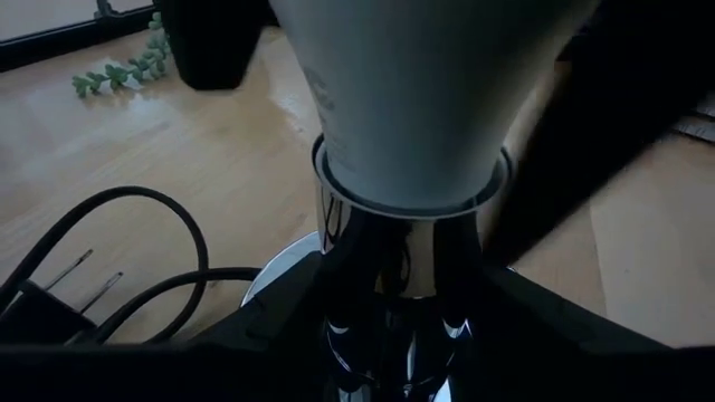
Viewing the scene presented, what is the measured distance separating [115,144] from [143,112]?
0.045 meters

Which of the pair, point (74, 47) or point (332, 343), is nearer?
point (332, 343)

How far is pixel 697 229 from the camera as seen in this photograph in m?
0.181

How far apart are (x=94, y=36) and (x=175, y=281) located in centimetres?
38.6

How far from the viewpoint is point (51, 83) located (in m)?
0.308

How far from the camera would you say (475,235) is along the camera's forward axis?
71mm

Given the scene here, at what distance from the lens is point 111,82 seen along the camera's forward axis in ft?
0.972

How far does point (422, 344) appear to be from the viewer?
0.277 ft

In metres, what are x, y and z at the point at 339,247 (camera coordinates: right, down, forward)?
(-0.005, 0.009, 0.077)

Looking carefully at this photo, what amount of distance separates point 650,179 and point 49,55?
518 millimetres

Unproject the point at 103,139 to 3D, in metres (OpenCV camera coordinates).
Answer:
(-0.174, -0.043, 0.242)

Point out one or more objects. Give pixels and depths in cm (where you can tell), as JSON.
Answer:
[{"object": "black cord", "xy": [199, 239]}, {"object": "chrome socket", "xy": [397, 279], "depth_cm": 7.6}, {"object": "white lightbulb", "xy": [413, 101], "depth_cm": 5.0}]

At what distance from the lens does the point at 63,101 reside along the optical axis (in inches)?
11.12

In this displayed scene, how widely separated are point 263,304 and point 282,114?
23.5 cm

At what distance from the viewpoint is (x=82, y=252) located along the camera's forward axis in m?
0.173

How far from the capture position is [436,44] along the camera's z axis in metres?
0.043

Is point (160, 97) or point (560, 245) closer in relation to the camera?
point (560, 245)
